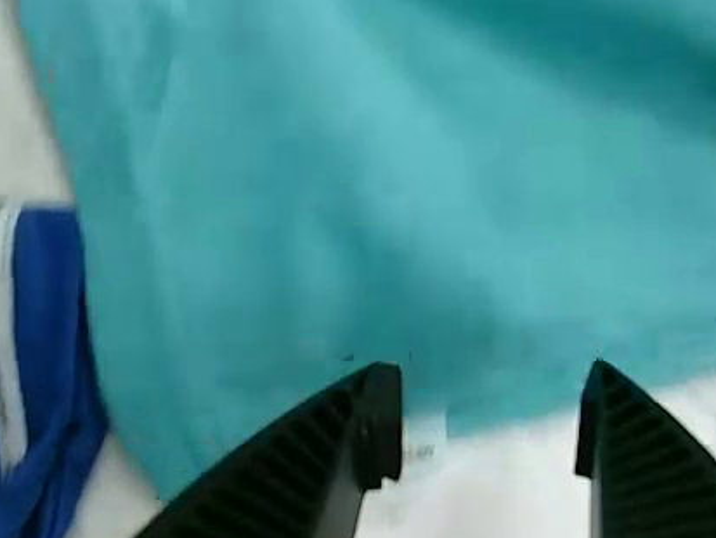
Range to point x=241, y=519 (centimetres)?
Point x=241, y=519 sits about 9.7 cm away.

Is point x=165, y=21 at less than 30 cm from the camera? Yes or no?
yes

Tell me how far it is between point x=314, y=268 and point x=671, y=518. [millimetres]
Around 98 mm.

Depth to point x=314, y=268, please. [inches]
6.7 in or so.

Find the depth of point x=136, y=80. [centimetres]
Depth: 18.3 cm.

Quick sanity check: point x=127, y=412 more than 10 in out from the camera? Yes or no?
no

